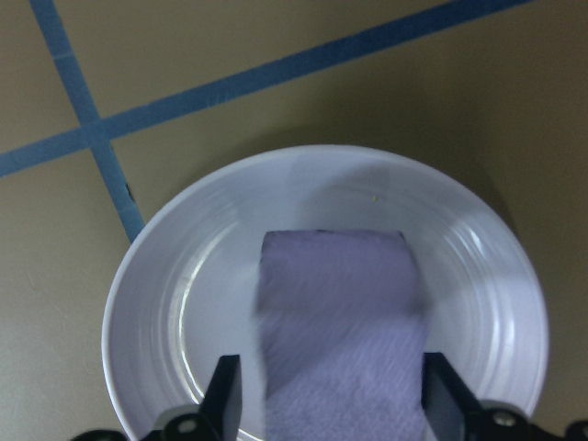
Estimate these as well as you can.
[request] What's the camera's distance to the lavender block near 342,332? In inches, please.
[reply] around 5.9 inches
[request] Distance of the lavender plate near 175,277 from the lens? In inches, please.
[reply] around 8.1 inches
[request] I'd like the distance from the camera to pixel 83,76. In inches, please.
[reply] around 7.5 inches
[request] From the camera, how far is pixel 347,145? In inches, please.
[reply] around 7.8 inches
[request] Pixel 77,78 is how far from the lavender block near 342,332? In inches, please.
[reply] around 6.3 inches
